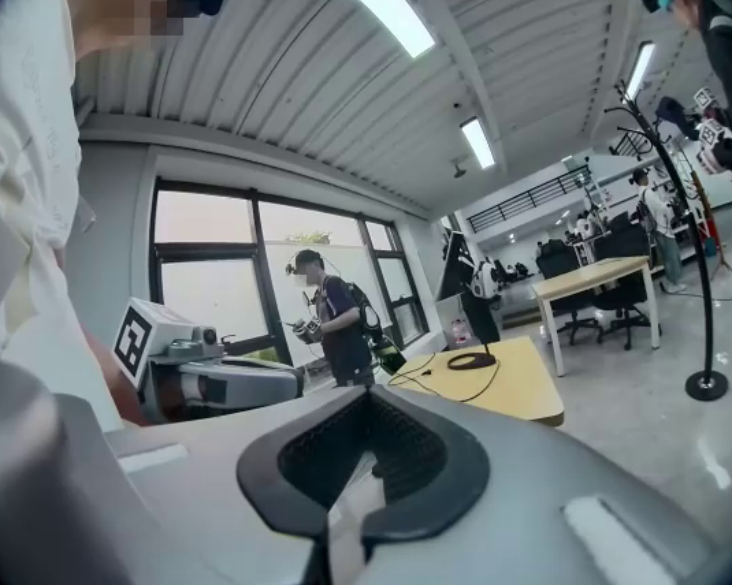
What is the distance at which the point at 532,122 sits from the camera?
6.520 ft

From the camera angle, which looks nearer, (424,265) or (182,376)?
(182,376)

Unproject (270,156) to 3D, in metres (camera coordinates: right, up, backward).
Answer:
(-0.954, 1.342, -1.716)

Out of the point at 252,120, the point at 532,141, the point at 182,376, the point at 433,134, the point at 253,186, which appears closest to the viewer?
the point at 182,376

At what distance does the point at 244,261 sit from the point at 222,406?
192.0 cm

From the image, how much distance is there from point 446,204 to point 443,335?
2928mm

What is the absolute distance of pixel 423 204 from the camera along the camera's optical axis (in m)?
4.238

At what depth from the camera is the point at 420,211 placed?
4.254 metres

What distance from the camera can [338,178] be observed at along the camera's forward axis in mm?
2420

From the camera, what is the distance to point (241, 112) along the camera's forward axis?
1260 mm

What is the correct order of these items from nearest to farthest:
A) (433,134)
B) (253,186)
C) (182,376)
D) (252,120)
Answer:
1. (182,376)
2. (252,120)
3. (253,186)
4. (433,134)

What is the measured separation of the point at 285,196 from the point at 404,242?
90.51 inches

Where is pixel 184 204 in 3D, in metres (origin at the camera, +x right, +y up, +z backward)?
(-1.645, 0.781, -1.422)

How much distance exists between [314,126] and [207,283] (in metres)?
1.777

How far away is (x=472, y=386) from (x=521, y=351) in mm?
293

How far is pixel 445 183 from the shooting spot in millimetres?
3513

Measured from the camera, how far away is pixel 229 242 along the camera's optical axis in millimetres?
1646

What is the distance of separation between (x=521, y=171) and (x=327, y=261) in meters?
4.183

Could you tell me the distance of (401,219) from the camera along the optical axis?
377.0 cm

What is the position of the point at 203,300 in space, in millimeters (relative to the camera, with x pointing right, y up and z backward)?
(-1291, -69, -1403)

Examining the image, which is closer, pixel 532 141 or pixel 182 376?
pixel 182 376

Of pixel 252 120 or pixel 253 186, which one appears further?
pixel 253 186

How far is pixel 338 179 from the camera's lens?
7.918 ft
